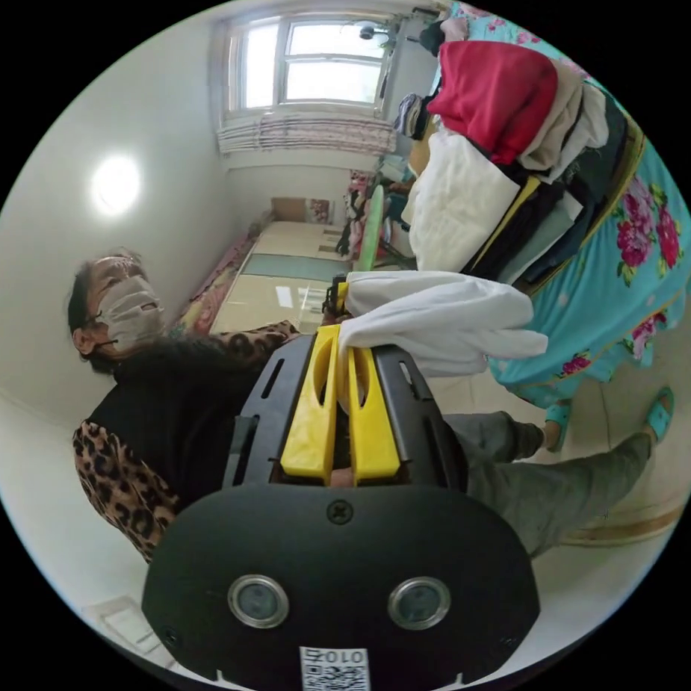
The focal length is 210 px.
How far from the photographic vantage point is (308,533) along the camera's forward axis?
37mm

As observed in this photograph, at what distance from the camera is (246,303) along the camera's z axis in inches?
98.34

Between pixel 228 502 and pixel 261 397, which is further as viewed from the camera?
pixel 261 397

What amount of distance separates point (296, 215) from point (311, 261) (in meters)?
1.403

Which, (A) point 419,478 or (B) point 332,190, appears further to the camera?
(B) point 332,190

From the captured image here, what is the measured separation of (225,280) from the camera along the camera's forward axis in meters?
2.706

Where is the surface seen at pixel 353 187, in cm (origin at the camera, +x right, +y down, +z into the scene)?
(14.5, -267.0, 297.0)

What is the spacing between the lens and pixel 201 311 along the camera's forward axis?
2.385 meters

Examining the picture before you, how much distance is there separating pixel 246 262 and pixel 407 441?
135.96 inches

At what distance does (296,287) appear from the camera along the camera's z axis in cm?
272.2

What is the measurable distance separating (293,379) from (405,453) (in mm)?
53

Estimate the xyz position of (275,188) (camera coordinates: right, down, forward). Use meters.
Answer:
(-1.216, -2.766, 2.980)

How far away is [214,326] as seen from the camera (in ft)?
7.520

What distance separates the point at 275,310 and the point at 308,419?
261.1 cm

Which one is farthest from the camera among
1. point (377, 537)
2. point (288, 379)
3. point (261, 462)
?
point (288, 379)

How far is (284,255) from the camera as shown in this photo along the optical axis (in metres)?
3.020

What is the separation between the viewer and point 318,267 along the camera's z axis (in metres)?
2.948

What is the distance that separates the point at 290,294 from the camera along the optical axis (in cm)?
264.7

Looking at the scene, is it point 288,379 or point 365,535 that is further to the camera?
point 288,379

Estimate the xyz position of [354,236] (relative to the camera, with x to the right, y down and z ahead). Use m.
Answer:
(0.128, -1.535, 2.736)

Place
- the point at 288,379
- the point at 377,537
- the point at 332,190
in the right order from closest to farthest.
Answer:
the point at 377,537 < the point at 288,379 < the point at 332,190

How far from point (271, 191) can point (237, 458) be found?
425.4cm
